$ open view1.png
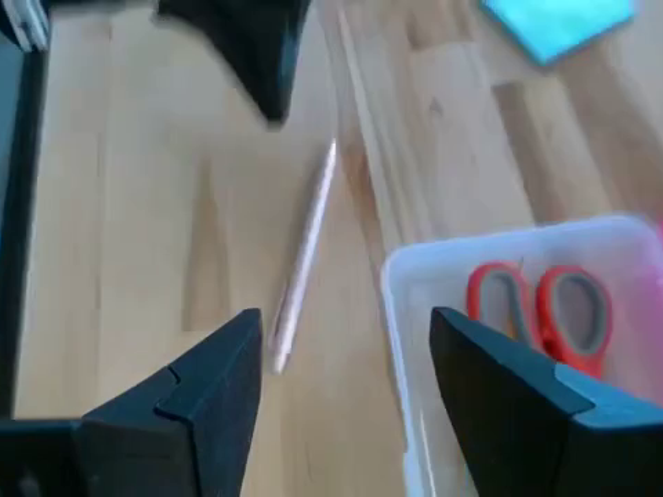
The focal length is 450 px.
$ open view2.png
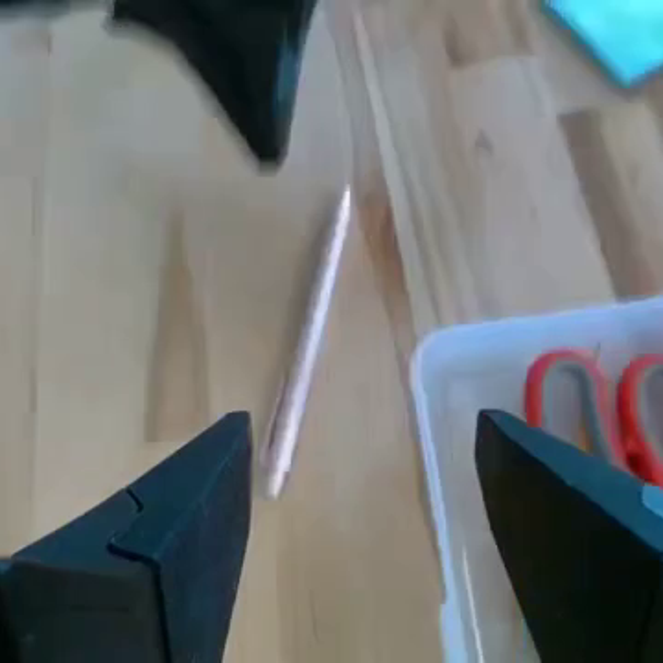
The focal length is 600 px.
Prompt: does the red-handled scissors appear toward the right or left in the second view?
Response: right

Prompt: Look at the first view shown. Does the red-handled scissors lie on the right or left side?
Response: right

